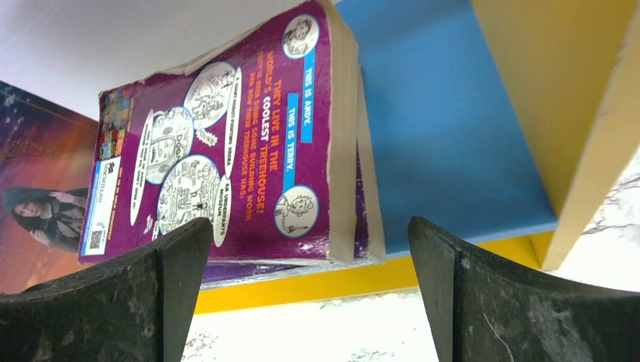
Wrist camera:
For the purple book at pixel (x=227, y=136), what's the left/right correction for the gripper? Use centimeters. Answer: Left: 4.4 cm
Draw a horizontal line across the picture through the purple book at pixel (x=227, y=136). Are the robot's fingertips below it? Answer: Yes
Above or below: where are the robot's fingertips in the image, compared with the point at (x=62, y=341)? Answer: Above
